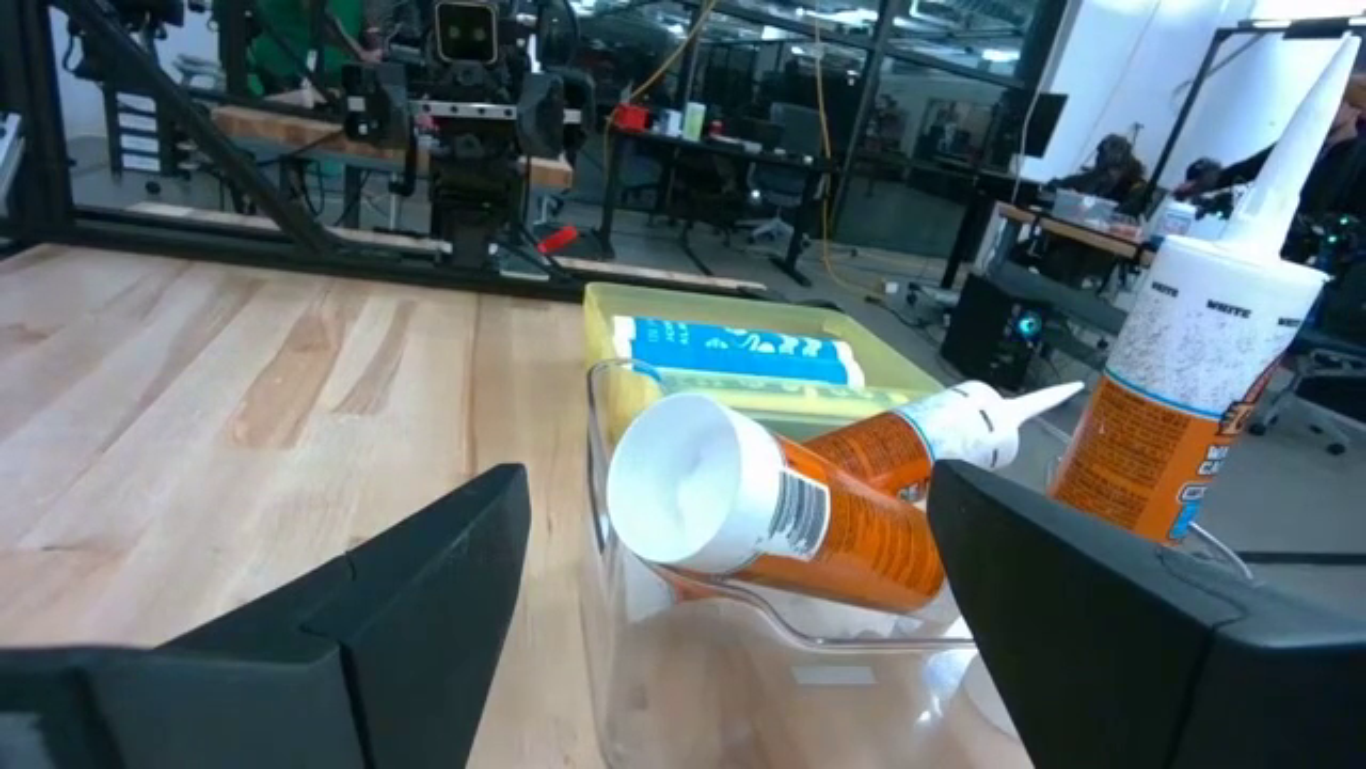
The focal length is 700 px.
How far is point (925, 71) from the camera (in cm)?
472.0
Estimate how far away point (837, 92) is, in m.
4.704
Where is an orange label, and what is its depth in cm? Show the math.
Location: (876, 569)
Opposite edges: (833, 598), (868, 486)
Apparent size = √((868 - 833)² + (598 - 486)²) = 117 px
True size ≈ 3.9 cm
Depth = focal length × true size / apparent size = 700 × 3.9 / 117 = 23.3 cm
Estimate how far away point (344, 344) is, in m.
0.536
